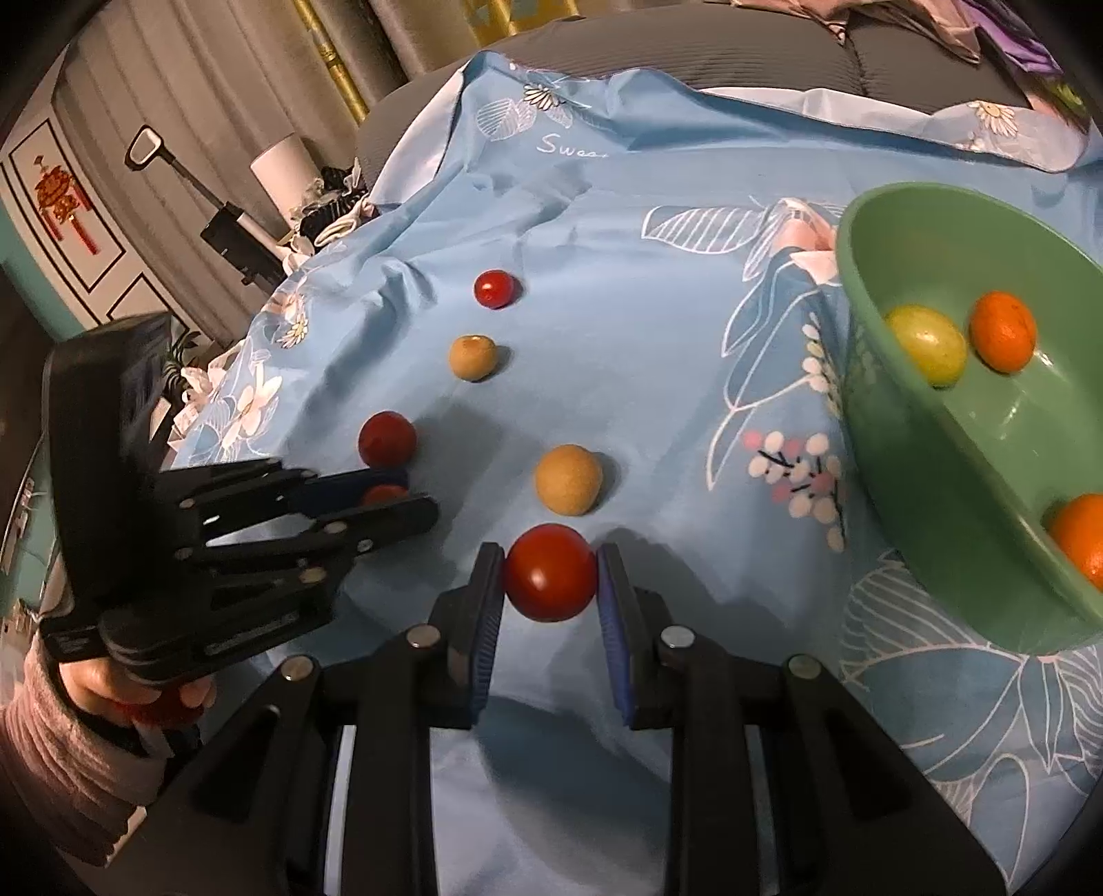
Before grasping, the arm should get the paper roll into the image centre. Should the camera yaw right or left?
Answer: Left.
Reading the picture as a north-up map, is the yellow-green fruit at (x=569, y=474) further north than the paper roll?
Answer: No.
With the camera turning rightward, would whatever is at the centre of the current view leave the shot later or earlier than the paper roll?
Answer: Later.
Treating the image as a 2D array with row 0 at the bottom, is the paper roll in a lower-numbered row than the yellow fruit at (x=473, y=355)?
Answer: No.
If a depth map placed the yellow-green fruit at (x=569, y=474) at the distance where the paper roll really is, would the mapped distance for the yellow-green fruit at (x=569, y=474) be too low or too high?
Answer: Too high.
